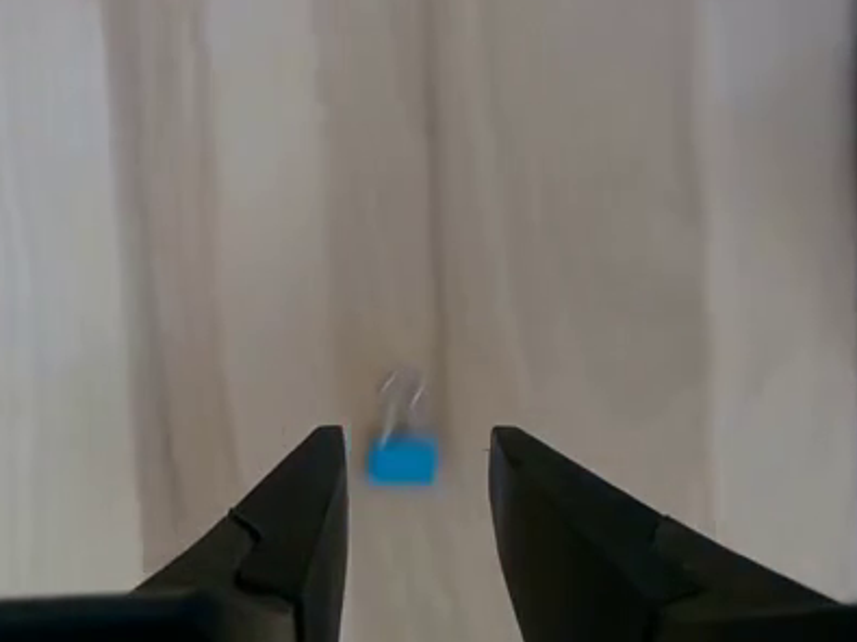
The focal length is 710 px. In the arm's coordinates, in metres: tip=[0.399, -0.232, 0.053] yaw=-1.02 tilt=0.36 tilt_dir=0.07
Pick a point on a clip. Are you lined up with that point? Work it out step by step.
Clip: at (402, 458)
Spot straight below the gripper: (365, 406)
Offset right in the picture ≈ 0.008 m
Offset up in the picture ≈ -0.012 m
Picture right, in the arm's axes = (cos(yaw), sin(yaw)) = (cos(-1.02), sin(-1.02)) = (0.523, -0.852)
Picture up, in the arm's axes = (-sin(yaw), cos(yaw)) = (0.852, 0.523)
Move = offset right × picture right + offset up × picture up = 0.008 × (0.523, -0.852) + (-0.012) × (0.852, 0.523) = (-0.006, -0.013) m
New position = tip + move = (0.399, -0.232) + (-0.006, -0.013) = (0.393, -0.245) m
Length of the move = √((-0.006)² + (-0.013)²) = 0.014 m
Lined up (within 0.02 m)? 0.014 < 0.02, so yes
